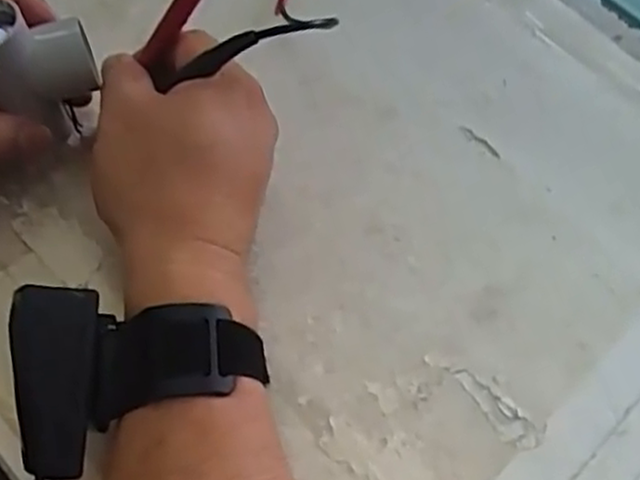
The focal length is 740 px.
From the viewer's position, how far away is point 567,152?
1.412ft

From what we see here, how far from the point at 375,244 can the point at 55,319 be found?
16.6 cm

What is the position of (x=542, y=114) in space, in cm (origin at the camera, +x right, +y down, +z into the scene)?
(13.2, -7.4, 44.3)

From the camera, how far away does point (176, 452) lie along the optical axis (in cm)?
25.2

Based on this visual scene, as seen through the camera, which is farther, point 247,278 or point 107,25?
point 107,25

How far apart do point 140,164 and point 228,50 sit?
0.061m

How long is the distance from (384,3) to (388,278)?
19.2 centimetres

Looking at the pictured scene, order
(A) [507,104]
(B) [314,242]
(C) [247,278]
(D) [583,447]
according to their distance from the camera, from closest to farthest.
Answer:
1. (C) [247,278]
2. (D) [583,447]
3. (B) [314,242]
4. (A) [507,104]

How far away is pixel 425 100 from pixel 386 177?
0.232 ft

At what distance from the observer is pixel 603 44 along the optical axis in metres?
0.477

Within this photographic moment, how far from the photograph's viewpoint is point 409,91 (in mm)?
445

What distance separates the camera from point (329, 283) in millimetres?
372

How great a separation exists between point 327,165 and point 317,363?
0.354 feet

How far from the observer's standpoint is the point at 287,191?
1.266ft

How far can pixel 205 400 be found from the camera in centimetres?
26.7

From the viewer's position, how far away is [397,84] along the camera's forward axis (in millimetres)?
445

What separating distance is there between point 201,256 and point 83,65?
0.117 m

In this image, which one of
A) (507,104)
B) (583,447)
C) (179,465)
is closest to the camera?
(179,465)

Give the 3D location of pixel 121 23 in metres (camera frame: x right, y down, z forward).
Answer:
(-0.124, -0.134, 0.459)

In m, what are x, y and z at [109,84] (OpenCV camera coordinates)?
(-0.096, -0.071, 0.336)

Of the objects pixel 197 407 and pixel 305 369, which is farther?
pixel 305 369

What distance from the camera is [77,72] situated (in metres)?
0.346

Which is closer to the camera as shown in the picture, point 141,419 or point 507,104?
point 141,419
